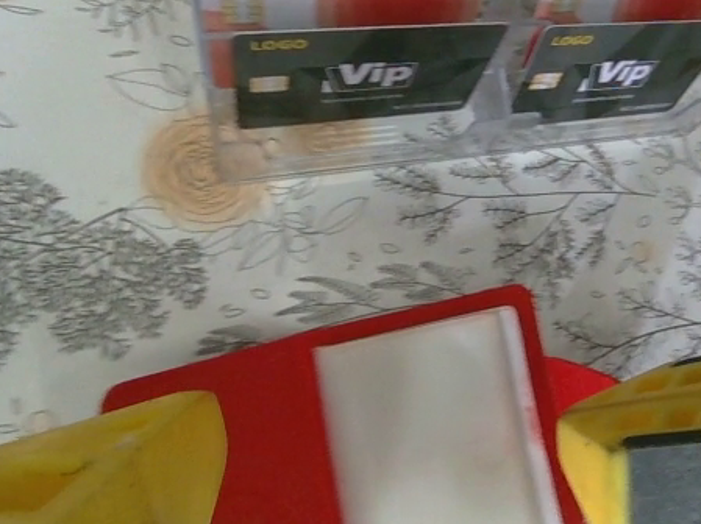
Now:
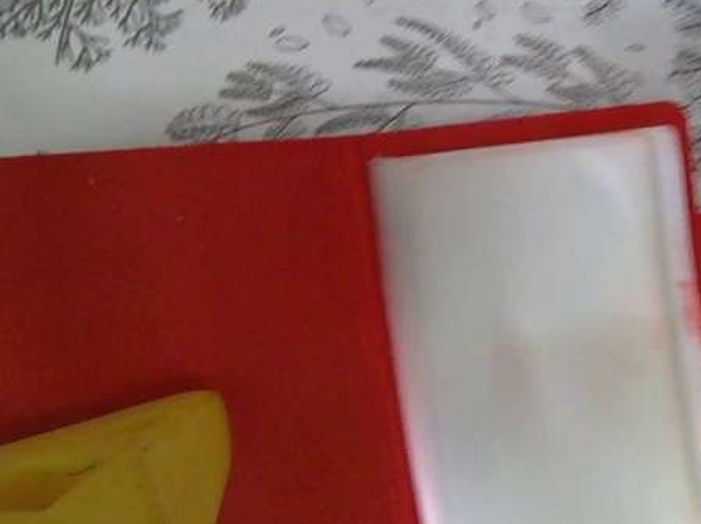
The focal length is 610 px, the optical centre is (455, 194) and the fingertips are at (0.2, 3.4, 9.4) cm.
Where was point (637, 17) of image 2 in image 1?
[465, 229]
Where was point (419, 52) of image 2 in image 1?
[315, 295]
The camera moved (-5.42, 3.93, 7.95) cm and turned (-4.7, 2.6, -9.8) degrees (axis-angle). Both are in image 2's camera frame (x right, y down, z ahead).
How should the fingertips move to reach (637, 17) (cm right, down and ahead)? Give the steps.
Same point in image 1: (465, 229)
Lens distortion: small
Corrected for the turn = (465, 229) rotated by (4.7, -2.6, 9.8) degrees = (436, 178)
Parallax in x = 436 - 637 = -201 px
Pixels from centre = 436 - 455 = -19 px
Depth = (focal length × move right - pixels from centre × move ahead) / parallax = (610 × (-5.42) - (-19) × 7.95) / (-201) = (-3306.2 - (-151.05)) / (-201) = -3155.15 / (-201) = 15.7 cm
Right of the camera = (x - centre x) × depth / focal length = (637 - 455) × 15.7 / 610 = 4.7 cm
Down from the camera = (y - centre y) × depth / focal length = (17 - 194) × 15.7 / 610 = -4.6 cm
Offset = (right, down, depth) - fingertips = (4.7, -4.6, 15.7) - (0.2, 3.4, 9.4) = (4.5, -8.0, 6.3) cm
Would closing now pinch that exact spot? no
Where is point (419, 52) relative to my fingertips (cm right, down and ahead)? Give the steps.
Same point in image 1: (315, 295)
Lens distortion: small
Corrected for the turn = (315, 295) rotated by (4.7, -2.6, 9.8) degrees = (276, 218)
Parallax in y = 218 - 52 = 166 px
Pixels from centre = 218 - 194 = 24 px
Depth = (focal length × move down - pixels from centre × move ahead) / parallax = (610 × 3.93 - 24 × 7.95) / 166 = (2397.3 - 190.8) / 166 = 2206.5 / 166 = 13.3 cm
Right of the camera = (x - centre x) × depth / focal length = (419 - 455) × 13.3 / 610 = -0.8 cm
Down from the camera = (y - centre y) × depth / focal length = (52 - 194) × 13.3 / 610 = -3.1 cm
Offset = (right, down, depth) - fingertips = (-0.8, -3.1, 13.3) - (0.2, 3.4, 9.4) = (-1.0, -6.5, 3.9) cm
Would closing now pinch that exact spot? no
